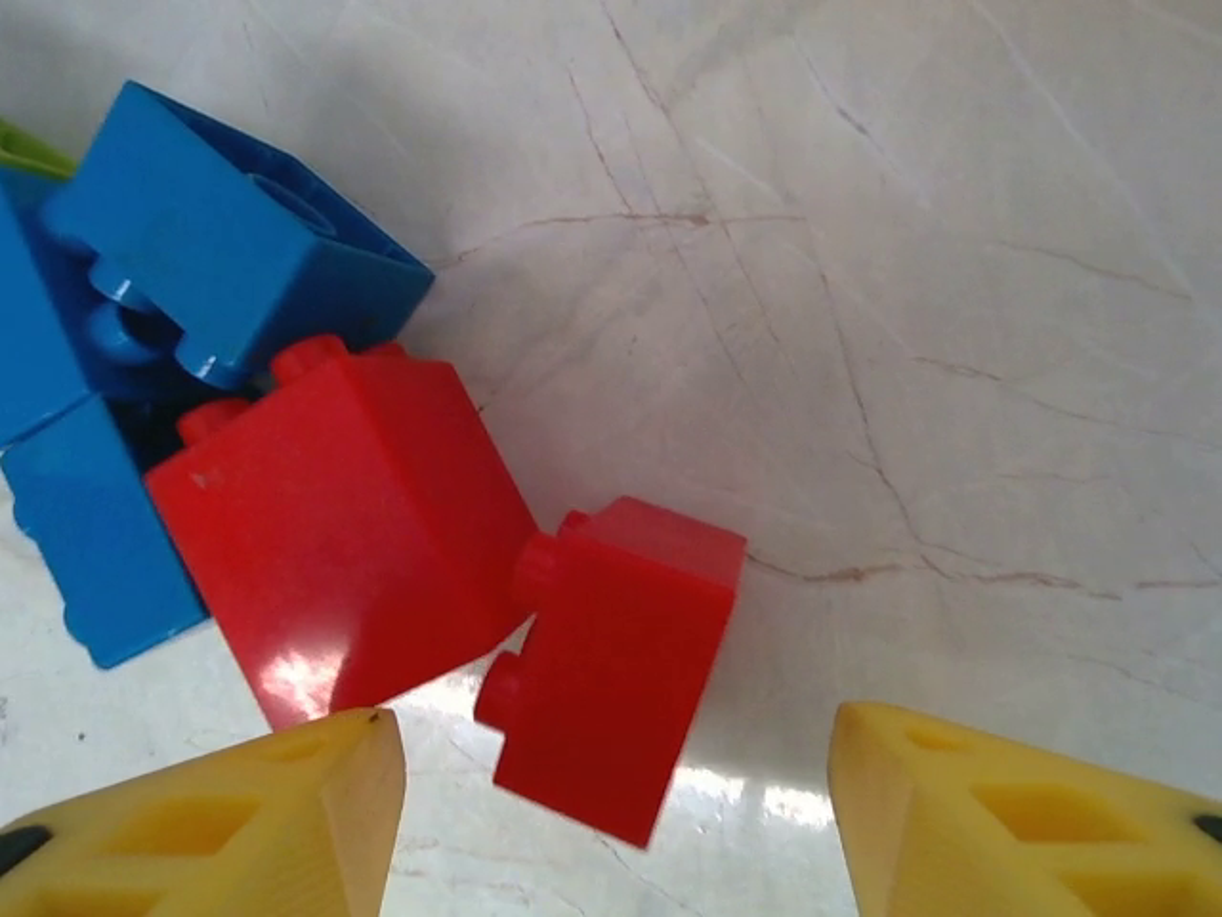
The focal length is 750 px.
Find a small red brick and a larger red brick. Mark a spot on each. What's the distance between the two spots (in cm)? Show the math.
Small red brick: pixel (615, 663), depth ~ 8.1 cm
Larger red brick: pixel (340, 541), depth ~ 8.6 cm
Difference in the image plane ~ 3.4 cm
Depth difference = 8.6 - 8.1 = 0.5 cm
Distance = sqrt(difference in the image plane**2 + depth difference**2) = sqrt(3.4**2 + 0.5**2) = 3.4 cm
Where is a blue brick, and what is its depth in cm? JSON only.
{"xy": [226, 234], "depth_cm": 8.6}
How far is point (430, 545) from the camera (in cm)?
8.4
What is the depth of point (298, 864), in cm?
6.5
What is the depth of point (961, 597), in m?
0.10
